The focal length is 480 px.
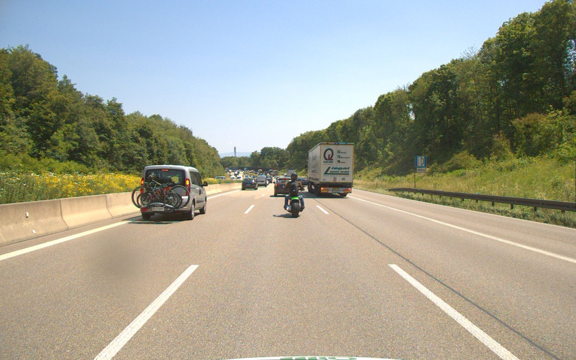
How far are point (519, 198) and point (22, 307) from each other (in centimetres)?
1980

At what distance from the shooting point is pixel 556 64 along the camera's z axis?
74968 mm

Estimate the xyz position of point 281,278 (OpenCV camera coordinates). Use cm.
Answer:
(-17, 145, 727)

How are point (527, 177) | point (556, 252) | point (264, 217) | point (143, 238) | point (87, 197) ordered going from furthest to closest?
point (527, 177) > point (264, 217) > point (87, 197) > point (143, 238) > point (556, 252)

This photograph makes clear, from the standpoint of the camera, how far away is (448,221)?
56.3 feet

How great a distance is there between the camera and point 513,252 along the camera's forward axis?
33.1ft

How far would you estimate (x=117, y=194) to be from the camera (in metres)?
17.9

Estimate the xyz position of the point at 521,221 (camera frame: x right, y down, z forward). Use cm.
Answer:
(829, 152, 1751)

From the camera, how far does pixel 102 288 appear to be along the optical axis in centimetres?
657

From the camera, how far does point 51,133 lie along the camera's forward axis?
75.3 m

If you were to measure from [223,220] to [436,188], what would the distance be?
22903mm

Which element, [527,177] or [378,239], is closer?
[378,239]

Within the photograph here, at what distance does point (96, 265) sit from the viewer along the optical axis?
809cm

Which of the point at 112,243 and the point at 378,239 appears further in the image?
the point at 378,239

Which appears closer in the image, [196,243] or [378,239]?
[196,243]

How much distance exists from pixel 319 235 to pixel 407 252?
3.13m

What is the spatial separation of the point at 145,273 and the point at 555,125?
34.8 m

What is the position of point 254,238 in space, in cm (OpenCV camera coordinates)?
(-95, 143, 1197)

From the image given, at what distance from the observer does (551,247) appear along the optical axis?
10.9m

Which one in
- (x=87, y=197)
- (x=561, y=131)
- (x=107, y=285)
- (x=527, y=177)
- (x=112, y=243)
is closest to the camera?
(x=107, y=285)

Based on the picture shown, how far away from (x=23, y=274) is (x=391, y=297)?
552 centimetres

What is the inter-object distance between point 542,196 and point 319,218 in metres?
10.3

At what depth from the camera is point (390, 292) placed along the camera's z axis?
6.50 m
